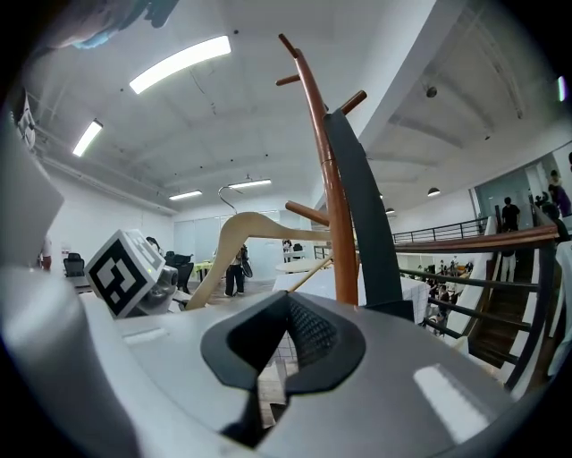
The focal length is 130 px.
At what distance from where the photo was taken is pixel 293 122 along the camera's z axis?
237.0 centimetres

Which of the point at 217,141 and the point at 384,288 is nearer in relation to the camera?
the point at 384,288

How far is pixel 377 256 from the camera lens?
0.390 feet

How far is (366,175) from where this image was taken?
13.8cm

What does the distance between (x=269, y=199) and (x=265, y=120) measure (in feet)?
8.408

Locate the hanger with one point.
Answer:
[236,228]

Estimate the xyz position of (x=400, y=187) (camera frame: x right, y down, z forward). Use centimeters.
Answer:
(455.3, -158.0, 438.5)

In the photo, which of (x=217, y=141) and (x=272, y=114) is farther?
(x=217, y=141)

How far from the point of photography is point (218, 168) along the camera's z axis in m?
3.632

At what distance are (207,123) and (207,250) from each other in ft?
12.394

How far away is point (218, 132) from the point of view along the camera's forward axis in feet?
7.883

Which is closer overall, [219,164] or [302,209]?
[302,209]

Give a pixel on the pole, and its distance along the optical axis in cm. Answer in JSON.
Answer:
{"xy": [335, 224], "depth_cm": 16.9}

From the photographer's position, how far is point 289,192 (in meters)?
4.533

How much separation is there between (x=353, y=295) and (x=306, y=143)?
3.571 m

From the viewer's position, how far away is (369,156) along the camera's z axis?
122.47 inches

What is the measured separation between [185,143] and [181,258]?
2752mm

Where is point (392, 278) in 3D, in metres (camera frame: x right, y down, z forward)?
(0.103, 0.051, 0.108)

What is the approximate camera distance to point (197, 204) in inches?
179.92
